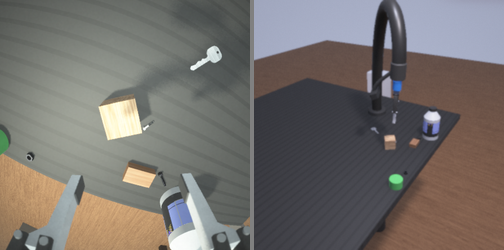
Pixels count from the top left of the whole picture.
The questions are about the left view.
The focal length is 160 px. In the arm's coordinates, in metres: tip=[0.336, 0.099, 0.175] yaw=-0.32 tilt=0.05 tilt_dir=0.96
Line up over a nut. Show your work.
Nut: at (28, 157)
Spot straight below the gripper: (129, 133)
Error right in the picture ≈ -0.171 m
Error up in the picture ≈ -0.054 m
Picture right, in the arm's axes = (cos(yaw), sin(yaw)) = (cos(-0.32), sin(-0.32)) = (0.949, -0.315)
Picture up, in the arm's axes = (-sin(yaw), cos(yaw)) = (0.315, 0.949)
Move = error right × picture right + error up × picture up = -0.171 × (0.949, -0.315) + (-0.054) × (0.315, 0.949) = (-0.179, 0.003) m
Goal = tip + move = (0.336, 0.099) + (-0.179, 0.003) = (0.157, 0.102) m
Distance to move = √((-0.179)² + 0.003²) = 0.179 m
Lined up already (within 0.02 m)? 0.179 ≥ 0.02, so no
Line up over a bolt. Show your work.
Bolt: at (147, 125)
Spot straight below the gripper: (129, 133)
Error right in the picture ≈ 0.024 m
Error up in the picture ≈ -0.004 m
Picture right, in the arm's axes = (cos(yaw), sin(yaw)) = (cos(-0.32), sin(-0.32)) = (0.949, -0.315)
Picture up, in the arm's axes = (-sin(yaw), cos(yaw)) = (0.315, 0.949)
Move = error right × picture right + error up × picture up = 0.024 × (0.949, -0.315) + (-0.004) × (0.315, 0.949) = (0.022, -0.011) m
Goal = tip + move = (0.336, 0.099) + (0.022, -0.011) = (0.358, 0.088) m
Distance to move = √(0.022² + (-0.011)²) = 0.025 m
Lined up already (within 0.02 m)? 0.025 ≥ 0.02, so no
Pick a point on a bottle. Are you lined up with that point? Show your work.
Bottle: at (181, 228)
Spot straight below the gripper: (129, 133)
Error right in the picture ≈ 0.067 m
Error up in the picture ≈ -0.121 m
Picture right, in the arm's axes = (cos(yaw), sin(yaw)) = (cos(-0.32), sin(-0.32)) = (0.949, -0.315)
Picture up, in the arm's axes = (-sin(yaw), cos(yaw)) = (0.315, 0.949)
Move = error right × picture right + error up × picture up = 0.067 × (0.949, -0.315) + (-0.121) × (0.315, 0.949) = (0.025, -0.136) m
Goal = tip + move = (0.336, 0.099) + (0.025, -0.136) = (0.361, -0.037) m
Distance to move = √(0.025² + (-0.136)²) = 0.138 m
Lined up (within 0.02 m)? 0.138 ≥ 0.02, so no
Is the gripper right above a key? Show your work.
Key: at (210, 57)
Spot straight below the gripper: (129, 133)
Error right in the picture ≈ 0.110 m
Error up in the picture ≈ 0.093 m
Picture right, in the arm's axes = (cos(yaw), sin(yaw)) = (cos(-0.32), sin(-0.32)) = (0.949, -0.315)
Picture up, in the arm's axes = (-sin(yaw), cos(yaw)) = (0.315, 0.949)
Move = error right × picture right + error up × picture up = 0.110 × (0.949, -0.315) + 0.093 × (0.315, 0.949) = (0.134, 0.054) m
Goal = tip + move = (0.336, 0.099) + (0.134, 0.054) = (0.470, 0.153) m
Distance to move = √(0.134² + 0.054²) = 0.144 m
Lined up (within 0.02 m)? 0.144 ≥ 0.02, so no
